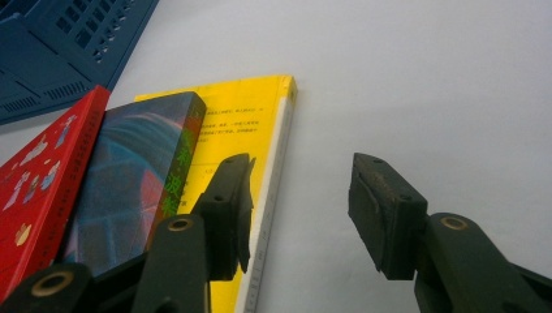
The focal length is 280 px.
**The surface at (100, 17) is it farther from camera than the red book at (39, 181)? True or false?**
true

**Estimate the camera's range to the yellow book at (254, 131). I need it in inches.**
about 6.9 inches

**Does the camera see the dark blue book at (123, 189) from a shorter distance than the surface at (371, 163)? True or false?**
false

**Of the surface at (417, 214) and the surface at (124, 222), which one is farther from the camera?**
the surface at (124, 222)

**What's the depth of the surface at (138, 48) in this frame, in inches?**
about 13.2 inches

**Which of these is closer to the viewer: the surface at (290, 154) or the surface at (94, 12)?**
the surface at (290, 154)

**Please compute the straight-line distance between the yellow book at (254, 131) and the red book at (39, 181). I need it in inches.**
about 5.8 inches

